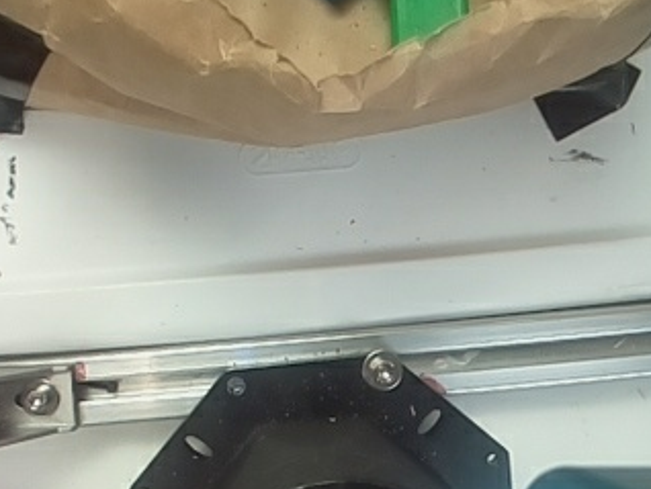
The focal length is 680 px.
(1) What distance is point (510,430) from the camera at, in inches?
Solution: 11.1 inches.
(2) Measure point (435,262) to point (13,125), straight line. Answer in inches.
Solution: 7.2 inches.
(3) Tell me how far it is between point (39,338) and point (484,127). Answer in inches.
Solution: 8.0 inches.
(4) Point (484,127) is how far from the camera, in inches?
Solution: 11.5 inches.
(5) How far into the scene is point (312,224), counting from the camera, in inches?
Solution: 11.0 inches.
(6) Along the viewing direction, how far away is point (21,191), in inches?
Solution: 10.6 inches.
